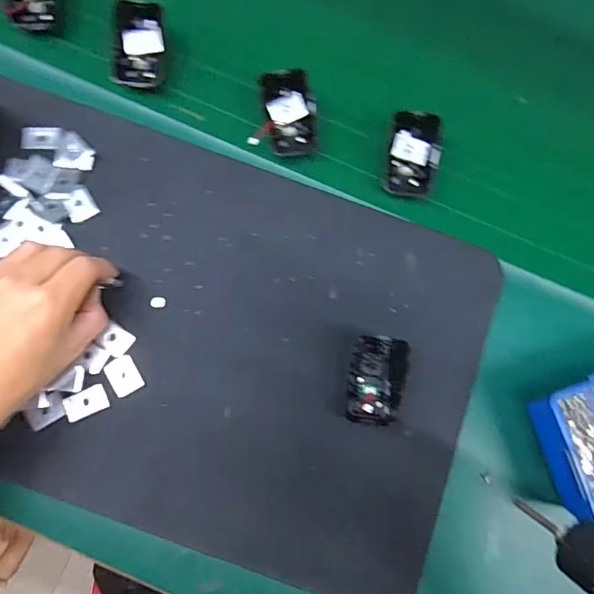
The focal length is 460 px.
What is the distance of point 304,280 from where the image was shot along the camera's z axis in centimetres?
38.2

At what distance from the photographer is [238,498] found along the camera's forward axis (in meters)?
0.354

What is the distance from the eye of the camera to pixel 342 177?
42.2 centimetres

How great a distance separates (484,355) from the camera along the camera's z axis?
0.398 metres

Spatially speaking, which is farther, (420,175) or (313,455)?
(420,175)

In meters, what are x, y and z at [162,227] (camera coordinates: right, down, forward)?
(-0.113, -0.059, 0.386)

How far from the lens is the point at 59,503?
342mm

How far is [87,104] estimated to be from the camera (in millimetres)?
399

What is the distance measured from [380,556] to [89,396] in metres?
0.251

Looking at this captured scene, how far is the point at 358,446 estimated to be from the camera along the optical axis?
363 mm

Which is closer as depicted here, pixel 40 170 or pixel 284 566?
pixel 284 566

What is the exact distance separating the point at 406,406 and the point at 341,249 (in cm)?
14.0

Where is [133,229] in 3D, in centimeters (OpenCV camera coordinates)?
(-13.7, -5.6, 38.4)

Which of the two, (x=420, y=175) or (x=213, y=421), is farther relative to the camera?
(x=420, y=175)

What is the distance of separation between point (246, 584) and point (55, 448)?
0.582 ft

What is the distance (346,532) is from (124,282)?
0.262 meters

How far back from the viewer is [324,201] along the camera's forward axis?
0.392 metres

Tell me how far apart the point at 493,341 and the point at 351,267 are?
0.139 m

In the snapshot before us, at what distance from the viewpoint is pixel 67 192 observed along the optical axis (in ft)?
1.248

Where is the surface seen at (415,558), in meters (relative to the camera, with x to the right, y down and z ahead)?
(0.090, 0.199, 0.349)

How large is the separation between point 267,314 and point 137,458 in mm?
149
